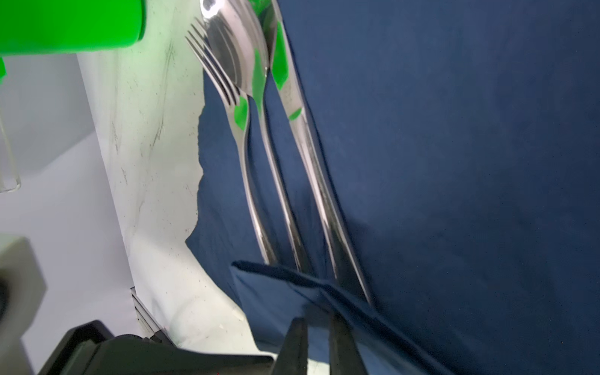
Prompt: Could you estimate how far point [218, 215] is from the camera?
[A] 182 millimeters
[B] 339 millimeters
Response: [A]

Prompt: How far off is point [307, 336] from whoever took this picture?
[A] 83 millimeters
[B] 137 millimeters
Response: [A]

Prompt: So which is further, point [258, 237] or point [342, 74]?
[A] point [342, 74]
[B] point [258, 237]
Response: [B]

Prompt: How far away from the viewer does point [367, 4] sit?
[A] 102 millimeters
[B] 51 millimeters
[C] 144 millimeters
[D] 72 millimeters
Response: [D]

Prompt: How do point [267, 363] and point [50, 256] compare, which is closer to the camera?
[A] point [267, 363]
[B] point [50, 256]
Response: [A]

